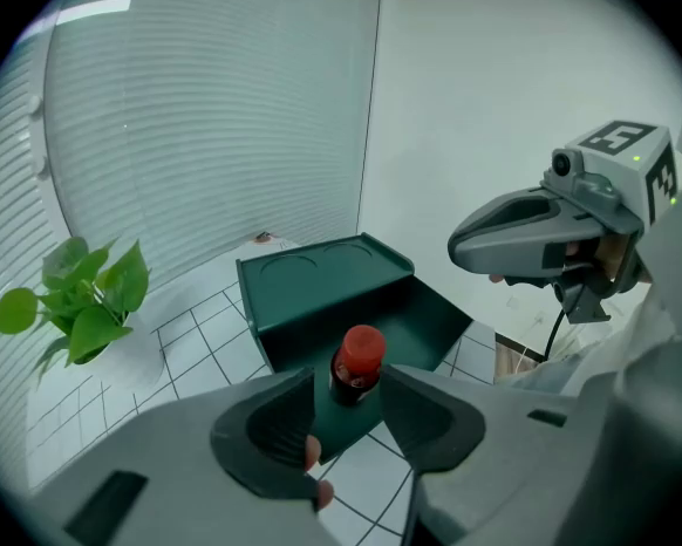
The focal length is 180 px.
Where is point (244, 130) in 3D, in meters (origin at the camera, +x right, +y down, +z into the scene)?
(-0.250, -0.372, 0.359)

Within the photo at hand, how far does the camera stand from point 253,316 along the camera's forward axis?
171 mm

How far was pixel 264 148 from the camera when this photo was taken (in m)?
0.428

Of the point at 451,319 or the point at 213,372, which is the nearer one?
the point at 213,372

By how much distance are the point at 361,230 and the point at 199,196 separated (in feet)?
2.869

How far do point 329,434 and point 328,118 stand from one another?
866mm

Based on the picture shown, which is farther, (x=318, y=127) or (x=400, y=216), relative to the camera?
(x=400, y=216)

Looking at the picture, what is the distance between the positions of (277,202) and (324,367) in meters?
0.523

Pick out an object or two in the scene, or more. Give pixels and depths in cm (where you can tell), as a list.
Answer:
- red cap (357, 362)
- dark green box (318, 292): 22.2 cm

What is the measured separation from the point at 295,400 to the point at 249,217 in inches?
20.85

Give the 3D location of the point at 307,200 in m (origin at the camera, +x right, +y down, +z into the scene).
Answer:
(-0.129, -0.280, 0.656)

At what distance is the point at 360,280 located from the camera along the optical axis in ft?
0.812

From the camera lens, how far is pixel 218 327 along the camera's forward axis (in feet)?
0.786

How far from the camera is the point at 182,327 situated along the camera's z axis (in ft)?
0.748

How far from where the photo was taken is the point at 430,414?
0.051 meters

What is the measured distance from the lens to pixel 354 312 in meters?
0.239

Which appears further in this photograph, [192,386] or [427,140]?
[427,140]

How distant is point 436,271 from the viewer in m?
0.971
